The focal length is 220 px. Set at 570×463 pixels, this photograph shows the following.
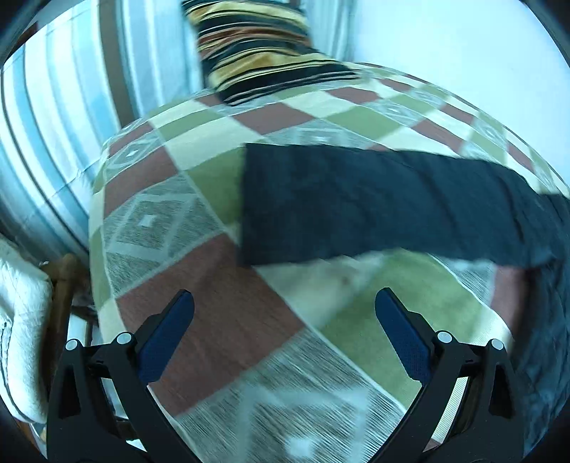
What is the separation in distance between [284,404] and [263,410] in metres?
0.012

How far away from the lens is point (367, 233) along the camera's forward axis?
0.495ft

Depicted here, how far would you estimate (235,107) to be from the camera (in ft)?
1.118

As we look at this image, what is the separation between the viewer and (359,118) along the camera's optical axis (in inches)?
11.85

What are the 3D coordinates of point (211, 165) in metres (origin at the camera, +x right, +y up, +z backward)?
(-0.079, 0.070, -0.220)

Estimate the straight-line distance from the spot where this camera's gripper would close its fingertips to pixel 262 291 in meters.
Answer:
0.015

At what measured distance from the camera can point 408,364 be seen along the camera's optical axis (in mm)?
66

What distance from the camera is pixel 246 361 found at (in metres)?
0.107

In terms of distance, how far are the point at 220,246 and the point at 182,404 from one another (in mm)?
114

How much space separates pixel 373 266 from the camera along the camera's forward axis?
0.478 feet

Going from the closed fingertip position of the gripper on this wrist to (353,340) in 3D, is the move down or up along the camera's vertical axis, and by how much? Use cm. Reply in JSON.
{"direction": "down", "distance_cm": 3.0}

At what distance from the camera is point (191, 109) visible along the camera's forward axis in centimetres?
35.5

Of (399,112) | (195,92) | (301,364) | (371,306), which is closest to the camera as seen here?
(301,364)

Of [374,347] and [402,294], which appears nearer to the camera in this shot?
[374,347]

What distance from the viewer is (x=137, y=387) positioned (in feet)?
0.132

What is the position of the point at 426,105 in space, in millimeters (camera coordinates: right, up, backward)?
(328, 292, -370)

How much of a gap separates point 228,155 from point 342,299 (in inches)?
7.49

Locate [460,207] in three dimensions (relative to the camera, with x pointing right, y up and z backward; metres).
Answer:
(0.169, 0.022, -0.161)

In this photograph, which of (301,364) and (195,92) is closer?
(301,364)

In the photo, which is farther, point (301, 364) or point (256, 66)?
point (256, 66)

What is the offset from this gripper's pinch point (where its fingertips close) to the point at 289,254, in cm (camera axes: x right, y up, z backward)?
(0.3, 1.9, -1.1)

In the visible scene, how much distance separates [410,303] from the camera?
12.7 centimetres

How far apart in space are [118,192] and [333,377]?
11.15 inches

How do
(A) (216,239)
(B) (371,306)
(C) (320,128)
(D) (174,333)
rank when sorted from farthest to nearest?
(C) (320,128), (A) (216,239), (B) (371,306), (D) (174,333)

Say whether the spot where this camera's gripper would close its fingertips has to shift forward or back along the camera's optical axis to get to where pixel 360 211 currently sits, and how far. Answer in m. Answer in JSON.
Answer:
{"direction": "forward", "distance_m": 0.029}

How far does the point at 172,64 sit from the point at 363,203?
0.591 metres

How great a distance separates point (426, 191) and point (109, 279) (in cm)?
28.9
